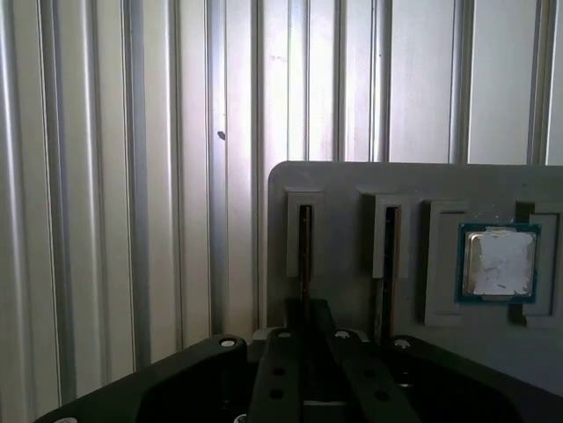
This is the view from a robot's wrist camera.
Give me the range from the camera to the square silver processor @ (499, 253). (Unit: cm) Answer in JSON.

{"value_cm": 15.4}

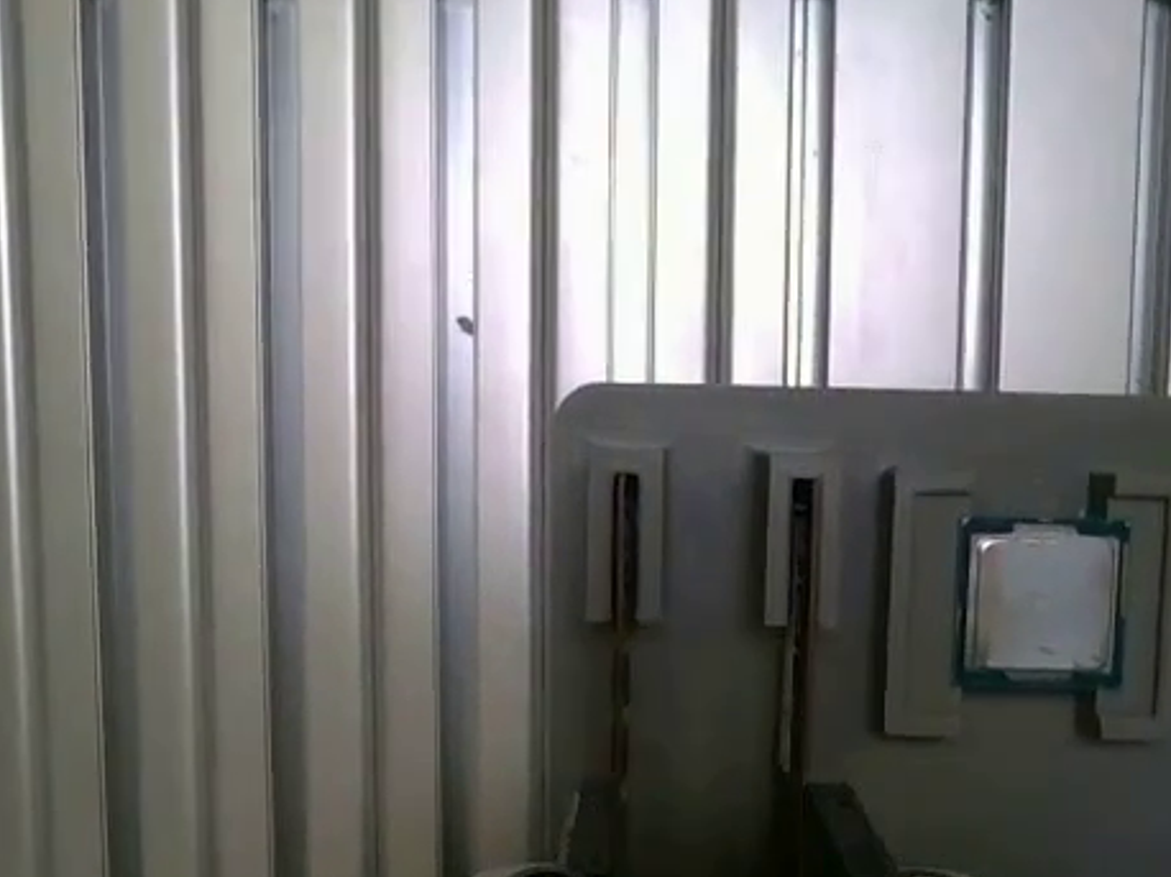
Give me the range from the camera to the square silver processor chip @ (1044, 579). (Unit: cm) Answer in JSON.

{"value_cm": 21.4}

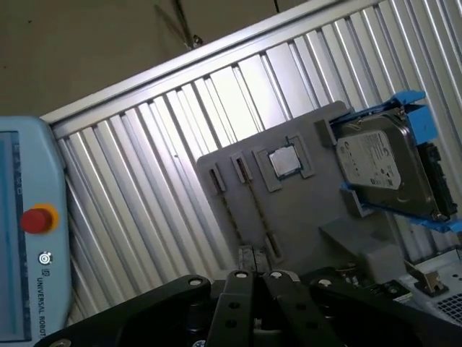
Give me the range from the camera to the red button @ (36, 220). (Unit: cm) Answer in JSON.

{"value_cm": 32.6}

